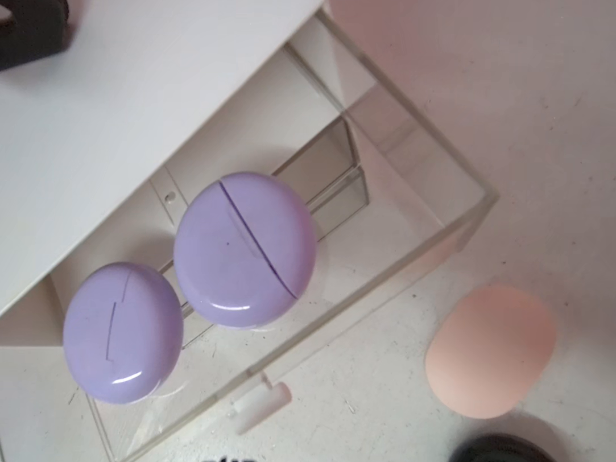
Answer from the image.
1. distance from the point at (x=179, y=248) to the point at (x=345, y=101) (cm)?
7.7 cm.
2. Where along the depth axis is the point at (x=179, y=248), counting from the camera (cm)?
13.2 cm.
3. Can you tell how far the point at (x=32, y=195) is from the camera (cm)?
11.9 cm.
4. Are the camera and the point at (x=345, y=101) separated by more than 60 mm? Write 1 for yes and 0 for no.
1
